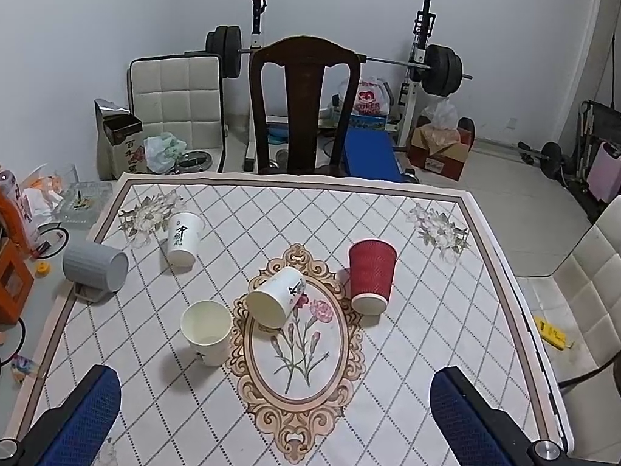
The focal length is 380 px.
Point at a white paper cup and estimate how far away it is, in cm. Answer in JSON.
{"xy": [271, 303], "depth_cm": 55.5}
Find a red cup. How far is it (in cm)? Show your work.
Pixel: (373, 258)
Endpoints: (373, 239), (373, 315)
Size in the image = 315 − 239 = 76 px
Real size ≈ 12.7 cm
Distance = focal length × real size ÷ size in the image = 380 × 12.7 ÷ 76 = 63.5 cm
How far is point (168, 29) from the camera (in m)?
1.730
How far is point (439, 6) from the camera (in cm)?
180.8
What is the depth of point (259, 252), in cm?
70.6
